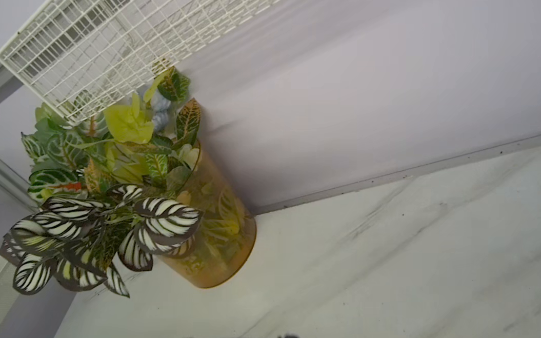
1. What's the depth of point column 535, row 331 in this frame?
approx. 31.7 cm
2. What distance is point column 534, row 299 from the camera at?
approx. 33.1 cm
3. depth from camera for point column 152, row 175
approx. 40.3 cm
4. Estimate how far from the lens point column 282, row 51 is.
approx. 42.2 cm
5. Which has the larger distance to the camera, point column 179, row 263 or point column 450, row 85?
point column 179, row 263
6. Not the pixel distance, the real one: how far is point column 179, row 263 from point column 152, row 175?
approx. 16.1 cm
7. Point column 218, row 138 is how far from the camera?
approx. 53.4 cm
